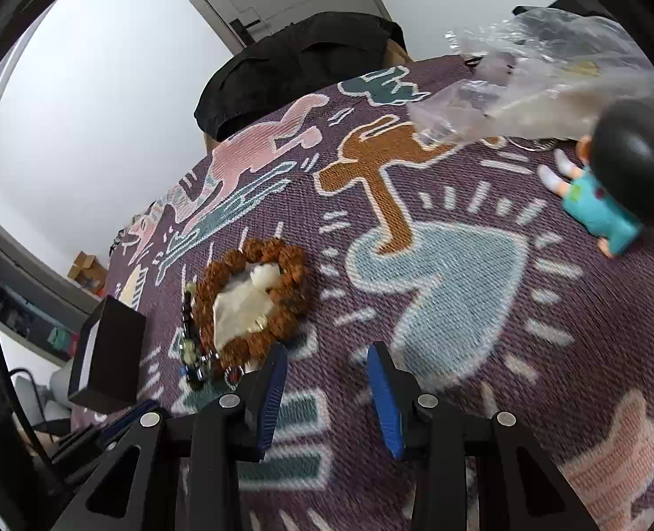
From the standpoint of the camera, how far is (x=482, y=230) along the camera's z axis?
0.14m

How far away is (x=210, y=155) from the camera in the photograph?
1.270 feet

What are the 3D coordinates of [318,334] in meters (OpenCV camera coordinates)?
(-0.005, 0.041, 0.159)

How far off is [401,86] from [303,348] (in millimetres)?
343

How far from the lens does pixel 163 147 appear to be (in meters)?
1.39

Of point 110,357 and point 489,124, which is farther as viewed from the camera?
point 110,357

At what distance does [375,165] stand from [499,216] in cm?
11.8

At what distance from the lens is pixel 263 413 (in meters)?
0.08

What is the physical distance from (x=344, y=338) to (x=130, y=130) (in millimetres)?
1884

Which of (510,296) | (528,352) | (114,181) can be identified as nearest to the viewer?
(528,352)

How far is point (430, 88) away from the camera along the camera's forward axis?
0.898 ft

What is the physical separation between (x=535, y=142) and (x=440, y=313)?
6.87 inches

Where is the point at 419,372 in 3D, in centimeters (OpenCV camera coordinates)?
(4.5, 5.1, 11.8)

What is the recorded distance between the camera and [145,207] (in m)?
1.66

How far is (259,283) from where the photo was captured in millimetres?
172

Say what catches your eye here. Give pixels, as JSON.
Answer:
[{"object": "crumpled clear plastic bag", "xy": [536, 84]}, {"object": "brown bead bracelet", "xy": [254, 304]}, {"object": "teal outfit", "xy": [597, 209]}]

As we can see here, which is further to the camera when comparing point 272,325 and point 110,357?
point 110,357

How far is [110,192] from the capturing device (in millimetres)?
1467
